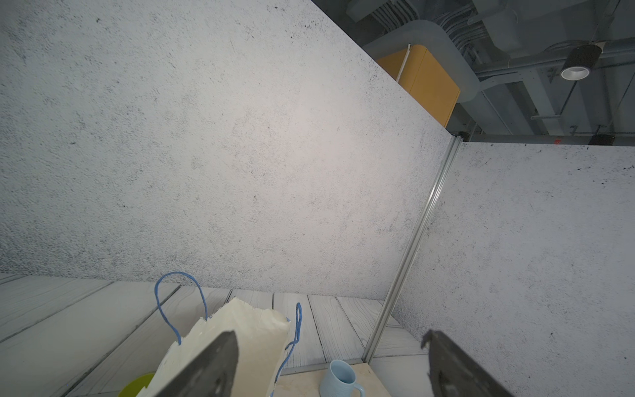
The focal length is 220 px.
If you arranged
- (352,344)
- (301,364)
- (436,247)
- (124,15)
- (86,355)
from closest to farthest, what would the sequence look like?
(124,15)
(86,355)
(301,364)
(352,344)
(436,247)

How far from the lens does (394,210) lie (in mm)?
819

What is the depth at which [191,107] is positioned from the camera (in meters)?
0.431

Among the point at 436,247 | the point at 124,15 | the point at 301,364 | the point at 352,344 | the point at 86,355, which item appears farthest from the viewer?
the point at 436,247

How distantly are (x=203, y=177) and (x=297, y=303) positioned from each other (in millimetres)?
426

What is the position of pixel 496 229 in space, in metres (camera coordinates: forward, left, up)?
(0.698, -0.540, -0.055)

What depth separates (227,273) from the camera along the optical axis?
577 mm

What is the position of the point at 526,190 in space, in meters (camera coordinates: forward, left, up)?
(0.660, -0.598, 0.057)

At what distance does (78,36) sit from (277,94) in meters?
0.313

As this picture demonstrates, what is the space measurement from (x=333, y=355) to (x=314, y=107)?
0.693m

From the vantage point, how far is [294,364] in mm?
610

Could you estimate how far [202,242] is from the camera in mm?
520

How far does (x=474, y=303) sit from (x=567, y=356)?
0.213m

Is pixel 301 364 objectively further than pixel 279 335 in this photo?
Yes

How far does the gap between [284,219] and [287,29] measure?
16.37 inches

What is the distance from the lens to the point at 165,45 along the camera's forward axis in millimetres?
385

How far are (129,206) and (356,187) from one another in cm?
55.5

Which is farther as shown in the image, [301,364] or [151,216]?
[301,364]

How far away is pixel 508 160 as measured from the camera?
28.01 inches

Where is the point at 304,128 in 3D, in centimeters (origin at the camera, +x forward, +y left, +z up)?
(56.4, 5.3, 19.5)

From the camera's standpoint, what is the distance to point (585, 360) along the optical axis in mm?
503

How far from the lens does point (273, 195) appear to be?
1.895 ft

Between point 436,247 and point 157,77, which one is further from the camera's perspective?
point 436,247
